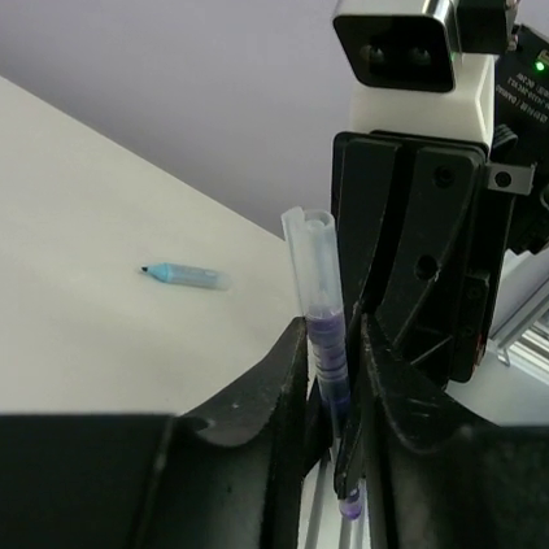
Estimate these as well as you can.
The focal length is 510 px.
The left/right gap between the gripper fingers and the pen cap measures 0.5 centimeters to the left.
